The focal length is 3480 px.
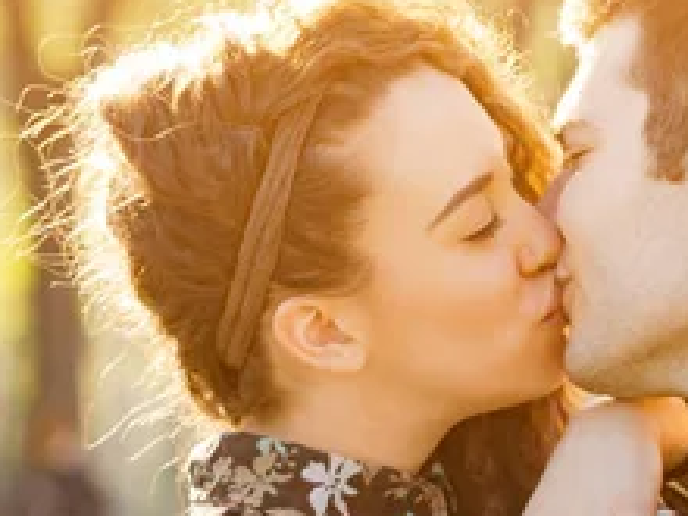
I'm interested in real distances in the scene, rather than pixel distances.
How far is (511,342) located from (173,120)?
0.48 meters

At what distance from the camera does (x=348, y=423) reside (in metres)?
4.13

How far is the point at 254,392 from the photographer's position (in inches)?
164

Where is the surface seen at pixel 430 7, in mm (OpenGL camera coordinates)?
(104, 304, -4222)

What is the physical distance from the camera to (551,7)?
28466mm

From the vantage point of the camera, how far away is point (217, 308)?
412 cm

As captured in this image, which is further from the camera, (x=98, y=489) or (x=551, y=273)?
(x=98, y=489)

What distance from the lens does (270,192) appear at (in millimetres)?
4032

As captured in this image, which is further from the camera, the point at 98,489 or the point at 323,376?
the point at 98,489

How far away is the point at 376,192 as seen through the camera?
406 centimetres

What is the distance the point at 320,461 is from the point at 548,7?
78.9 ft

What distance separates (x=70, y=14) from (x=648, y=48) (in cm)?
2877

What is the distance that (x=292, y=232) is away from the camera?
407cm

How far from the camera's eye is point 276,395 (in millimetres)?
4157

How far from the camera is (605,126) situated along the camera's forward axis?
3946 millimetres

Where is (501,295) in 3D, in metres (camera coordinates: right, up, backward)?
(0.19, -0.04, -4.09)

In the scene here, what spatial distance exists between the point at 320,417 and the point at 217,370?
0.46 feet

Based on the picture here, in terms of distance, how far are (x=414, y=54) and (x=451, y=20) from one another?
0.39 feet

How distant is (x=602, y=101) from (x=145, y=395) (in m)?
1.15

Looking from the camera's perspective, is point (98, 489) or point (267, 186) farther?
point (98, 489)

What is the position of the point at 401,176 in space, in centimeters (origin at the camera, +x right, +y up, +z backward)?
(7, 9, -405)
